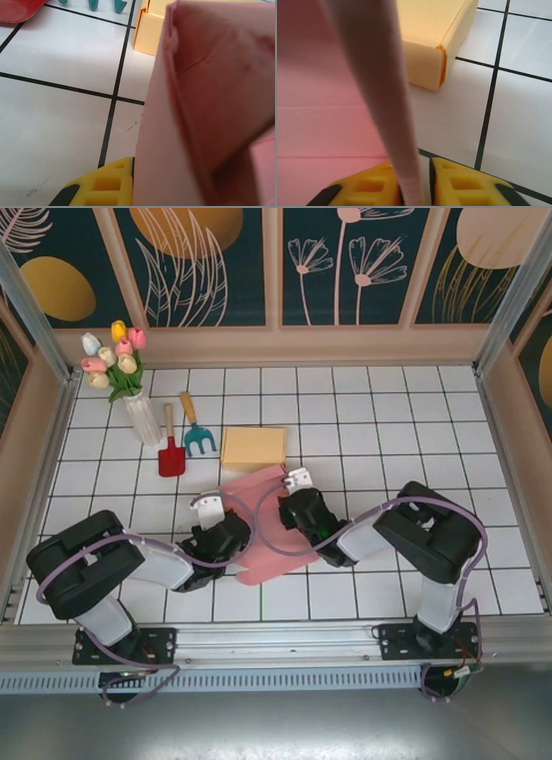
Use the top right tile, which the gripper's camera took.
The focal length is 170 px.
Does the direction the gripper faces take it within 1 inch of the yellow box near (431, 39)? True or false?

False

I need the approach-axis distance from the fingertips to the yellow box near (431, 39). Measure in inches. No need to be exact.

2

